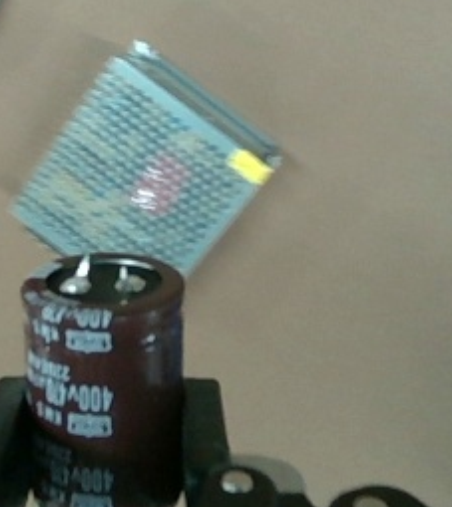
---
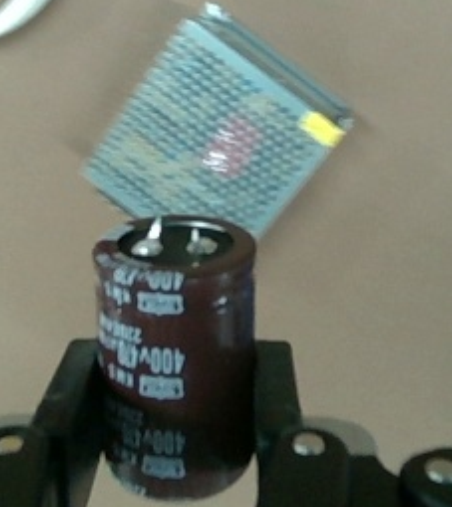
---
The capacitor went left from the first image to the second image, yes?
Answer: no
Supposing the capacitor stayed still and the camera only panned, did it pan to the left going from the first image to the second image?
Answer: yes
